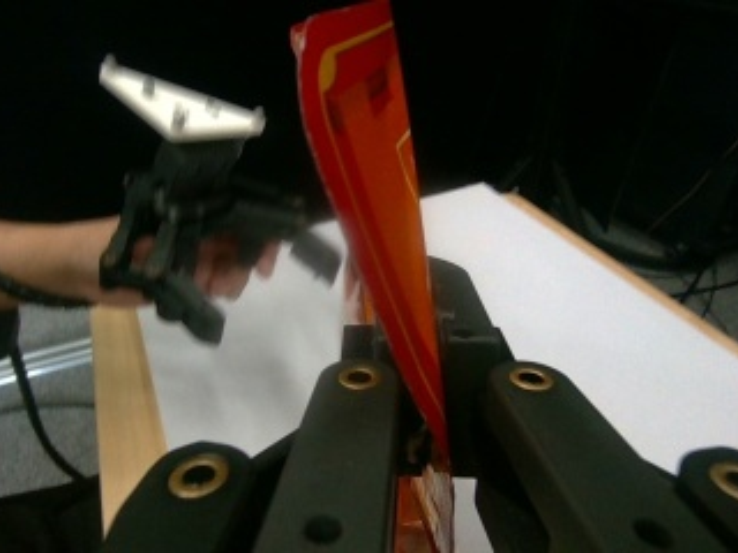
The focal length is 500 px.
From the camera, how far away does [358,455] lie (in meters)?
0.058

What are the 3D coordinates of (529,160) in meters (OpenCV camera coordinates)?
(0.522, -0.380, 1.636)

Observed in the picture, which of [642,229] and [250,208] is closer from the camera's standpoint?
[250,208]

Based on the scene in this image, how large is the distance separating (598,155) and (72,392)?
5.460 ft

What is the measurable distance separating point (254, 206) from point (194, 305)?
99 mm

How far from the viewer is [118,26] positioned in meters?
1.035

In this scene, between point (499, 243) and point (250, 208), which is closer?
point (250, 208)

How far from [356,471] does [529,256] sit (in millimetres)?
580

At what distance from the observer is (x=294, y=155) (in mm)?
1359

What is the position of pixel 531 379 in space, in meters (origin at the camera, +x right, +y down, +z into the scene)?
(0.024, 0.015, 0.073)

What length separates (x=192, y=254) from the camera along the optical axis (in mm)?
296

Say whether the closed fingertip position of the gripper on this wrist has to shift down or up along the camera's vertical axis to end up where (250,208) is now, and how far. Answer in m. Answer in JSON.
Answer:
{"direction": "up", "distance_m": 0.051}

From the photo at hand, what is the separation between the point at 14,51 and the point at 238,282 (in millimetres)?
977

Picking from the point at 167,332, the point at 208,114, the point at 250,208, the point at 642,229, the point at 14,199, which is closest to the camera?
the point at 208,114

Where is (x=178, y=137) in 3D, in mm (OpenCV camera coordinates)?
(-105, -77, 276)

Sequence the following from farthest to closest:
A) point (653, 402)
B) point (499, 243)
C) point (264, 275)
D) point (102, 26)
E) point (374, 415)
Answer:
point (102, 26) → point (499, 243) → point (653, 402) → point (264, 275) → point (374, 415)

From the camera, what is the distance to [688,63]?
1302 mm

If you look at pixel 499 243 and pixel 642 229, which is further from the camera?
pixel 642 229

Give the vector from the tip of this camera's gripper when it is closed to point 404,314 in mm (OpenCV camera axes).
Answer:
(-3, -1, -43)

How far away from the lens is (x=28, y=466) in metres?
1.101

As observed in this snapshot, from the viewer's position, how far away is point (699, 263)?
5.388 feet

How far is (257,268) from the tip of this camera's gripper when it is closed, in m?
0.256

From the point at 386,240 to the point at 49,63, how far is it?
123.2cm

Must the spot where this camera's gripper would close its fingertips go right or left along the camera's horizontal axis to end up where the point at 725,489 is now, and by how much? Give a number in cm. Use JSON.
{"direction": "right", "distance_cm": 3.0}

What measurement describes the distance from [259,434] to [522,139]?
1.530 meters

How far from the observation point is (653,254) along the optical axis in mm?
1677

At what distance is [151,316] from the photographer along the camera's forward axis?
51.4 cm
